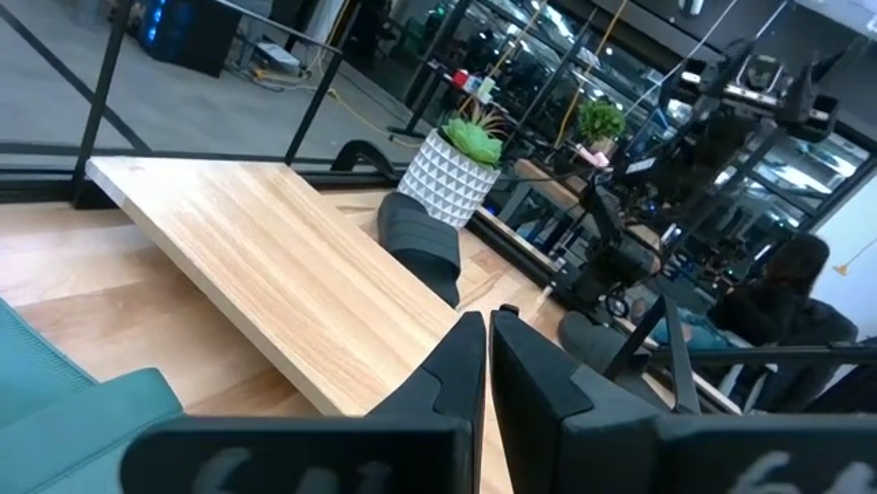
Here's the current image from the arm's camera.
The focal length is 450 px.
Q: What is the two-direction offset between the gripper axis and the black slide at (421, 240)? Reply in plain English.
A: To center the black slide at (421, 240) on the tool axis, the gripper moves 4 cm to the left and 11 cm down.
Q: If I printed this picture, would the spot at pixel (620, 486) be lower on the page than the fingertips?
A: Yes.
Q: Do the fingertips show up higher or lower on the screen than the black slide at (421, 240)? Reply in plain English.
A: In the picture, the fingertips appear lower than the black slide at (421, 240).
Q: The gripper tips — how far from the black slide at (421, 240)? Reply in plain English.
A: Straight-line range from the fingertips to the black slide at (421, 240): 41 cm.
